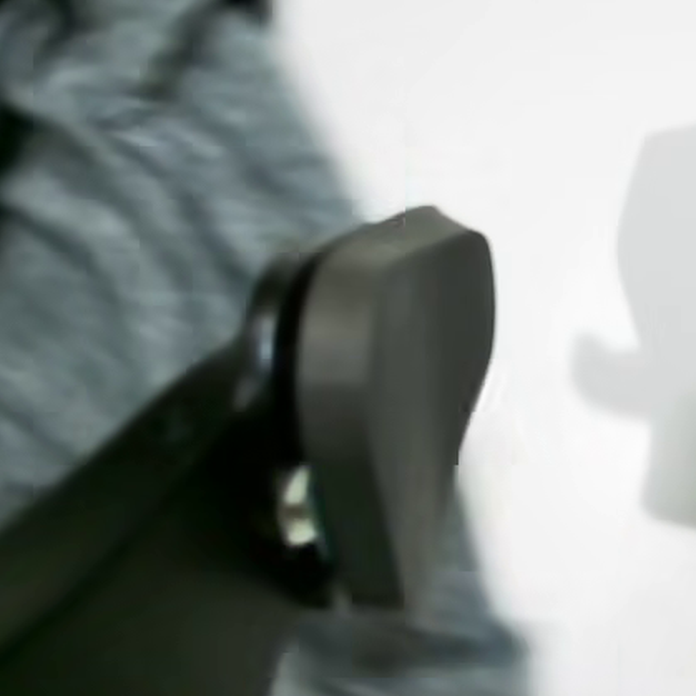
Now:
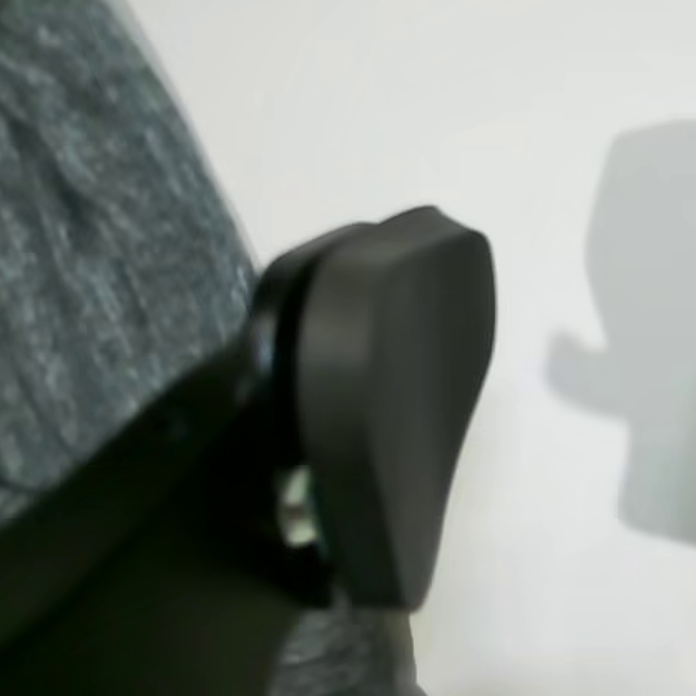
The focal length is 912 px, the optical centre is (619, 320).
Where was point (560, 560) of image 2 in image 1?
[584, 555]
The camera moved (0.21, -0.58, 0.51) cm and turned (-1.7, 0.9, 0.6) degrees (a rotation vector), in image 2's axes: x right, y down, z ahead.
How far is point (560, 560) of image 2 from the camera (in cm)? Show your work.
In image 1: (584, 555)
Lens distortion: small
Without the rotation = (584, 555) rotated by (1.7, -0.9, -0.6) degrees = (572, 527)
Disparity in y = 527 − 560 = -33 px
Pixels from centre = 527 − 320 = 207 px
Depth = (focal length × move down − pixels from centre × move ahead) / disparity = (912 × (-0.58) − 207 × 0.51) / (-33) = (-528.96 − 105.57) / (-33) = -634.53 / (-33) = 19.2 cm
